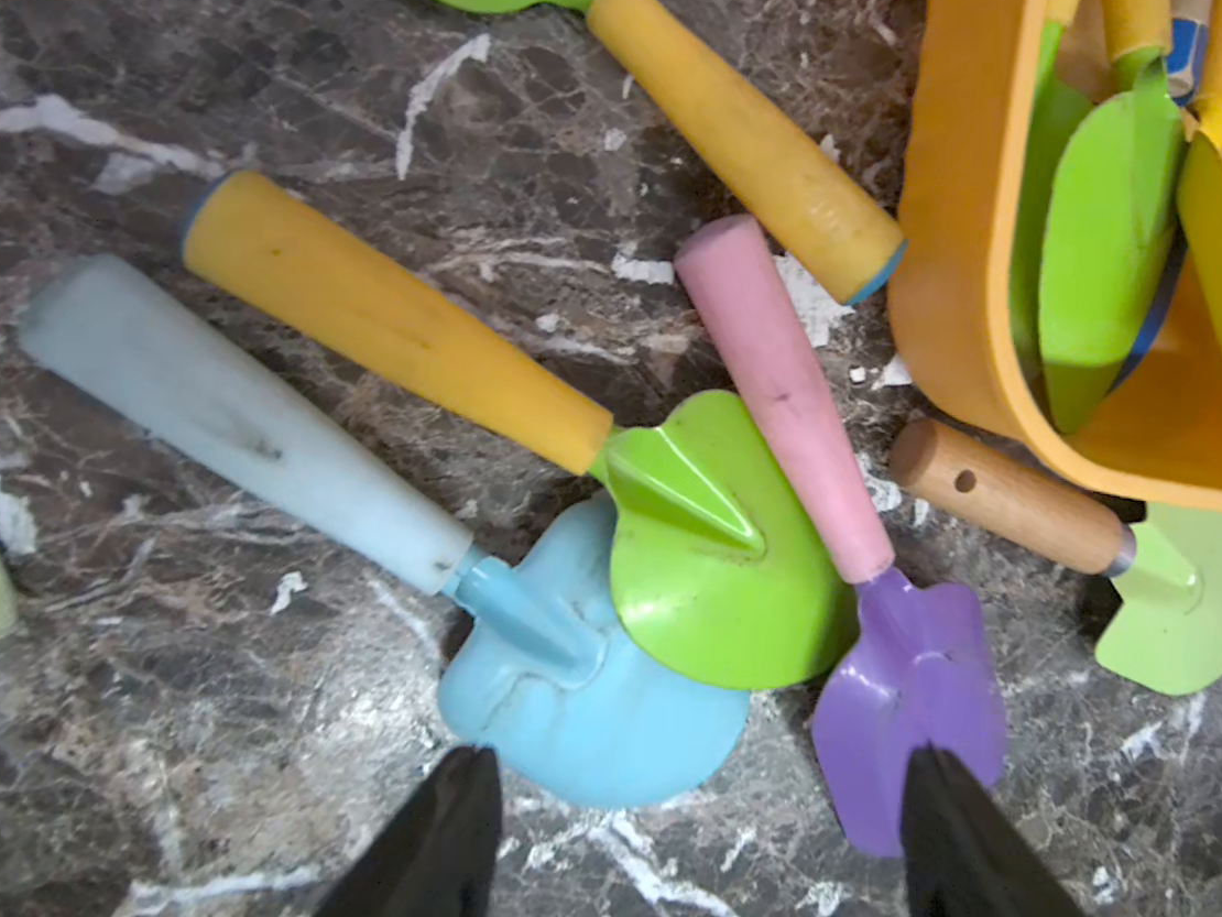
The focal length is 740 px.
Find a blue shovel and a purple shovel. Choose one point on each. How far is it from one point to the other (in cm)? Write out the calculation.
Blue shovel: at (551, 689), depth ≈ 19.3 cm
Purple shovel: at (910, 689), depth ≈ 21.9 cm
Gap in the image plane ≈ 10.2 cm
Depth gap = 21.9 − 19.3 = 2.6 cm
Distance = √(gap in the image plane² + depth gap²) = √(10.2² + 2.6²) = 10.5 cm
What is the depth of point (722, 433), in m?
0.203
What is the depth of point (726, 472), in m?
0.201
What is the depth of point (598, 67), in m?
0.205
